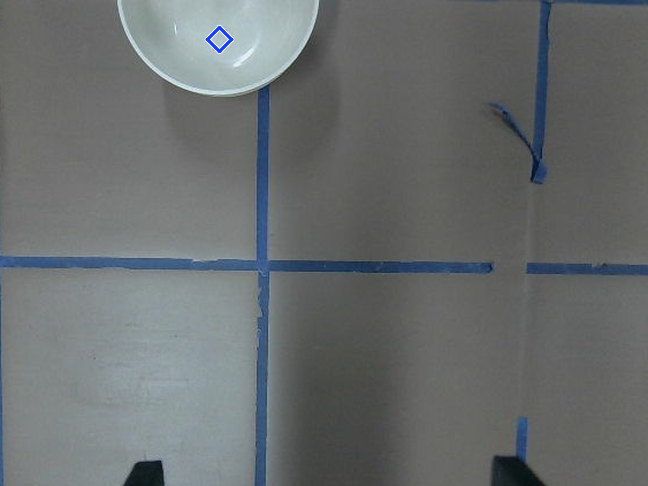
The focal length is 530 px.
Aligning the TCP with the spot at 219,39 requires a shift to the left.
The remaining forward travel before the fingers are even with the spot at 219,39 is thirteen inches.
